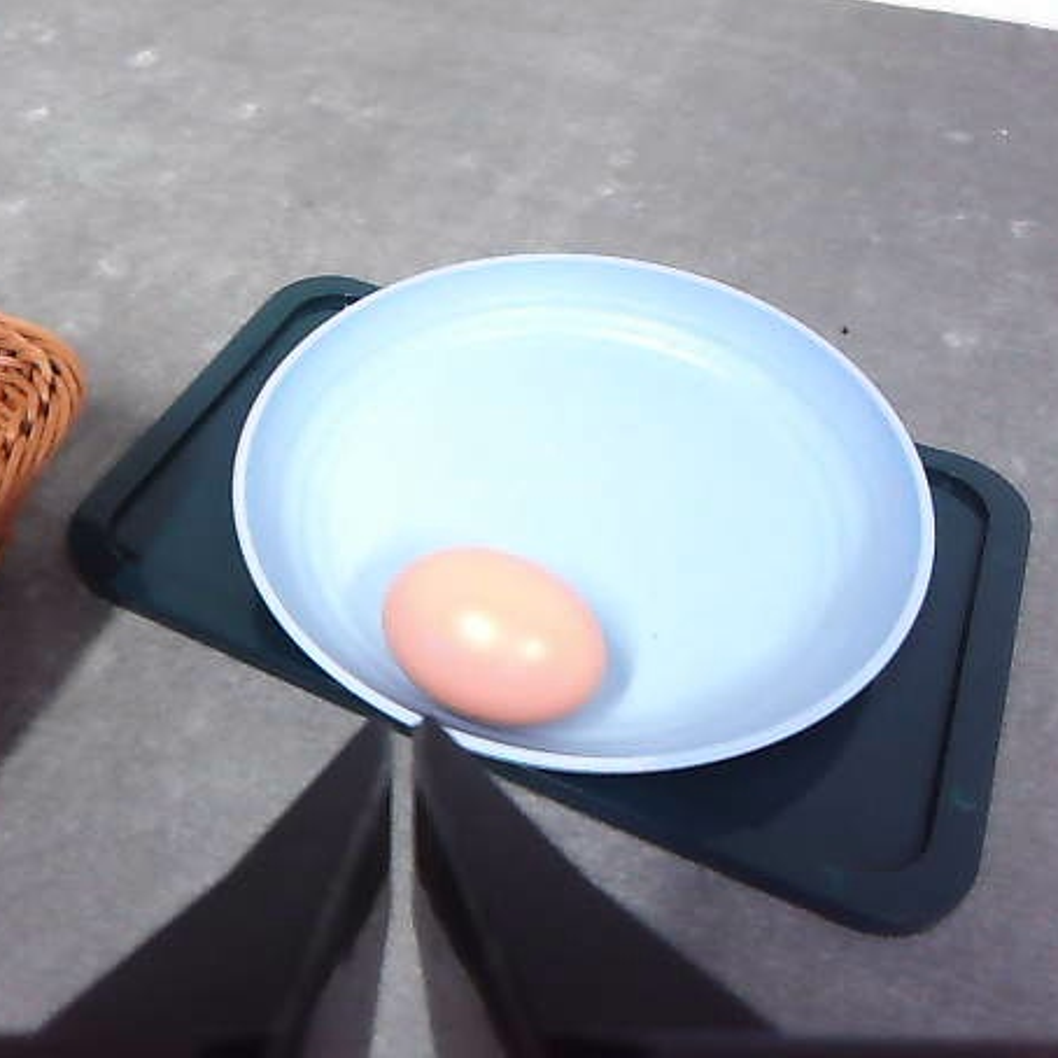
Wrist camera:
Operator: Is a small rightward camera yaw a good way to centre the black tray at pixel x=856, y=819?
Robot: yes
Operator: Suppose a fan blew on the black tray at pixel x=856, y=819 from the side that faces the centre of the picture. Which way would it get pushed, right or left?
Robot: right
